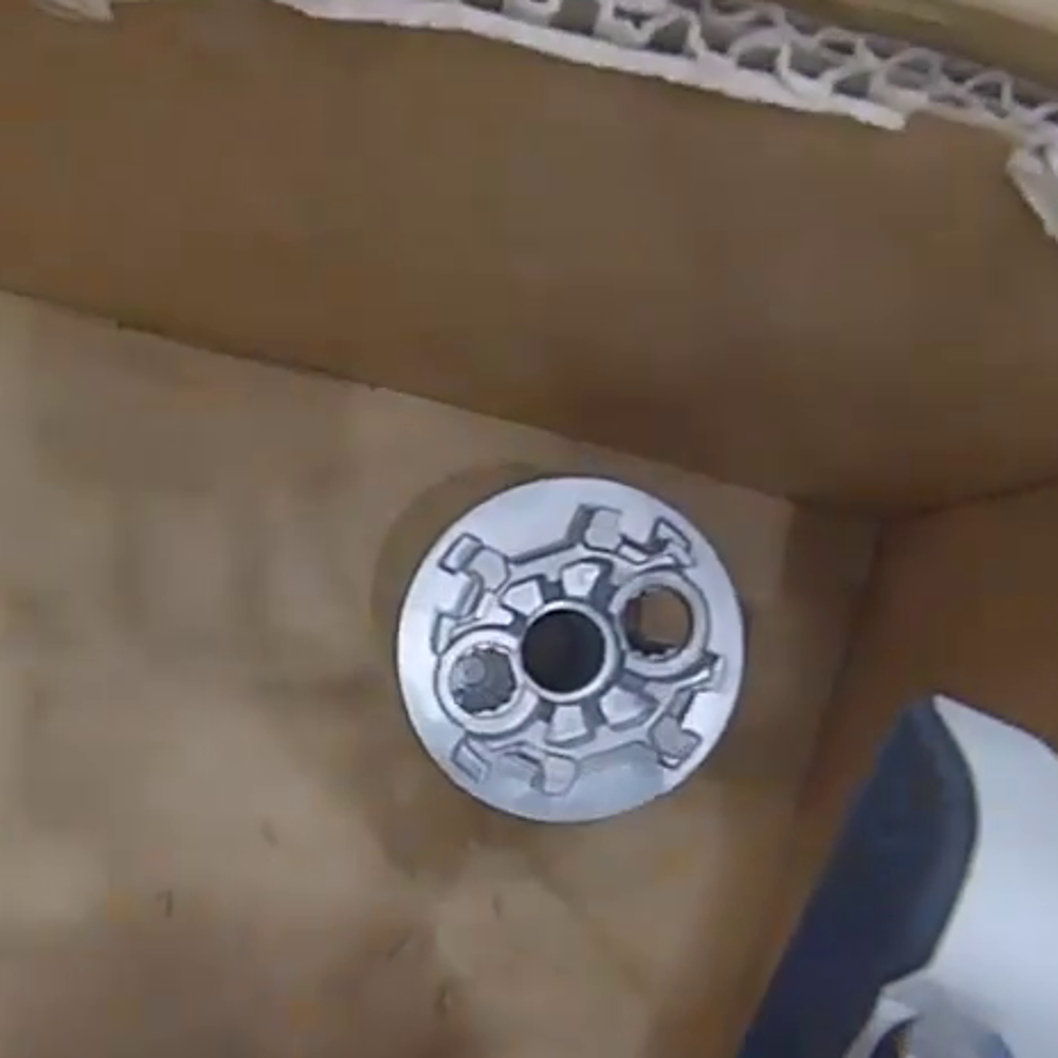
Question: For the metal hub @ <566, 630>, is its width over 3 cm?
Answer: Yes.

